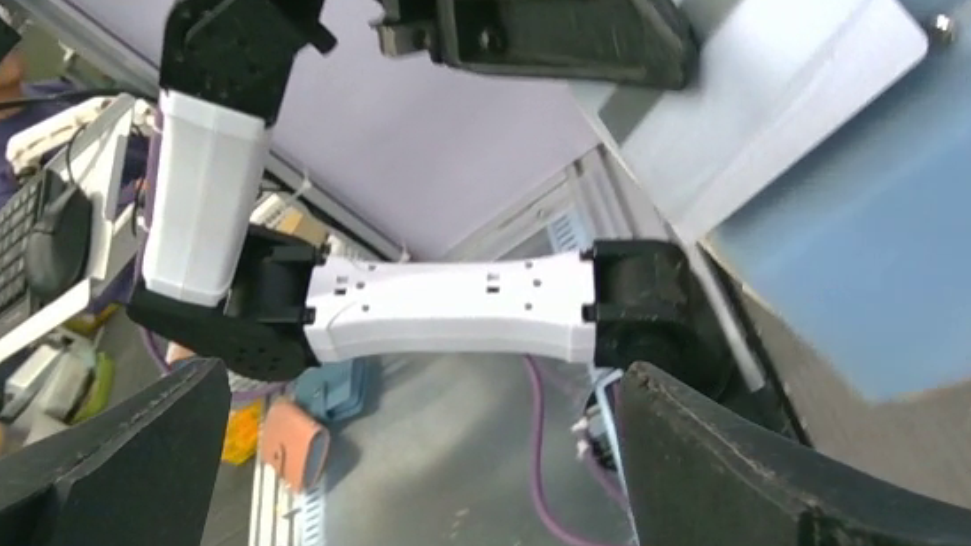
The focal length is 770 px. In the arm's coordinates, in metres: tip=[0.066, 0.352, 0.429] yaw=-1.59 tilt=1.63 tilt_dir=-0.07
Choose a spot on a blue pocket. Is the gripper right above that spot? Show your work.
Blue pocket: at (968, 224)
Spot straight below the gripper: below the picture
Gap right in the picture ≈ 0.096 m
Gap up in the picture ≈ 0.021 m
Picture right, in the arm's axes = (cos(yaw), sin(yaw)) = (cos(-1.59), sin(-1.59)) = (-0.019, -1.000)
Picture up, in the arm's axes = (-sin(yaw), cos(yaw)) = (1.000, -0.019)
Move = gap right * picture right + gap up * picture up = 0.096 * (-0.019, -1.000) + 0.021 * (1.000, -0.019) = (0.019, -0.096) m
New position = tip + move = (0.066, 0.352) + (0.019, -0.096) = (0.085, 0.256) m
Distance to move = sqrt(0.019^2 + (-0.096)^2) = 0.098 m
Lined up (within 0.02 m)? 0.098 >= 0.02, so no
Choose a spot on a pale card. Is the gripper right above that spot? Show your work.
Pale card: at (771, 43)
Spot straight below the gripper: below the picture
Gap right in the picture ≈ 0.083 m
Gap up in the picture ≈ 0.062 m
Picture right, in the arm's axes = (cos(yaw), sin(yaw)) = (cos(-1.59), sin(-1.59)) = (-0.019, -1.000)
Picture up, in the arm's axes = (-sin(yaw), cos(yaw)) = (1.000, -0.019)
Move = gap right * picture right + gap up * picture up = 0.083 * (-0.019, -1.000) + 0.062 * (1.000, -0.019) = (0.060, -0.084) m
New position = tip + move = (0.066, 0.352) + (0.060, -0.084) = (0.126, 0.268) m
Distance to move = sqrt(0.060^2 + (-0.084)^2) = 0.103 m
Lined up (within 0.02 m)? 0.103 >= 0.02, so no
